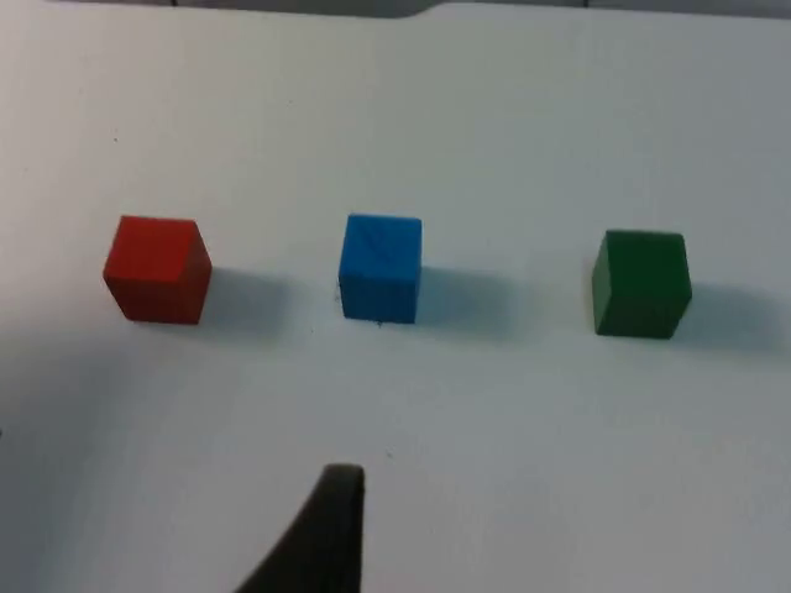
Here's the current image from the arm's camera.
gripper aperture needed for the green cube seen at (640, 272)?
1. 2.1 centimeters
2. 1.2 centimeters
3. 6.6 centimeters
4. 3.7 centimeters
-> 3
